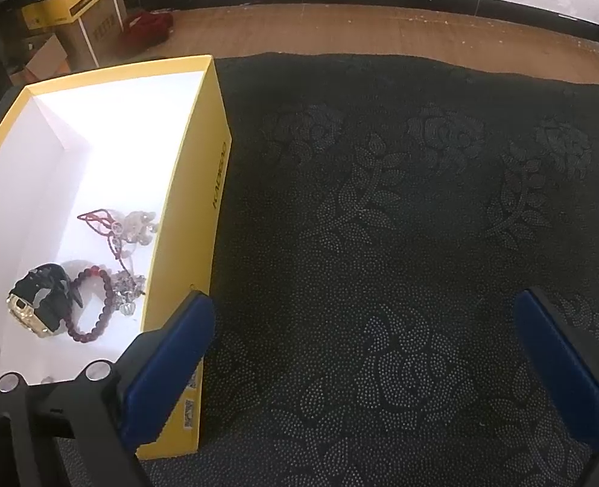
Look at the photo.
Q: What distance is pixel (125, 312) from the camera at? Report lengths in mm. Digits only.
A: 299
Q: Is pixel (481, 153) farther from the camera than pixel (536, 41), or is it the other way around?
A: pixel (536, 41)
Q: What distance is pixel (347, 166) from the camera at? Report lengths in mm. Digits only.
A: 361
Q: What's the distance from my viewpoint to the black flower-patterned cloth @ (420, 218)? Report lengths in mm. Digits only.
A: 328
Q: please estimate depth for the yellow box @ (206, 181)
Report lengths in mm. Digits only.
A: 297
